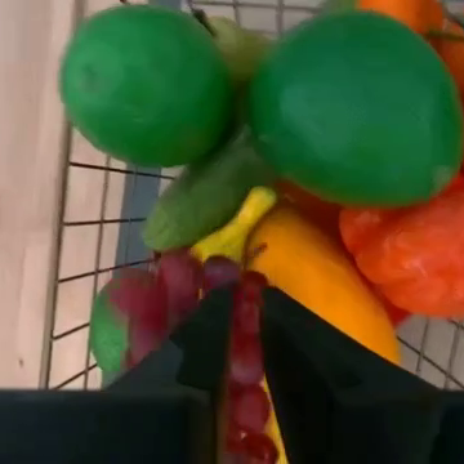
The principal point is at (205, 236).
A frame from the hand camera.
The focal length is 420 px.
### How far is the cucumber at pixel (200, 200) from the closed-fingertip point along each camera axis (x right, y down, z forward)? Report x, y, z in cm, measured from the fingertips.
-1.3, -3.6, 9.2

### In the camera frame (x right, y down, z forward), what are the coordinates of the green ball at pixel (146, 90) if the origin is placed at the point where the gripper's fingertips meet? Use cm.
-3.2, -7.2, 4.2

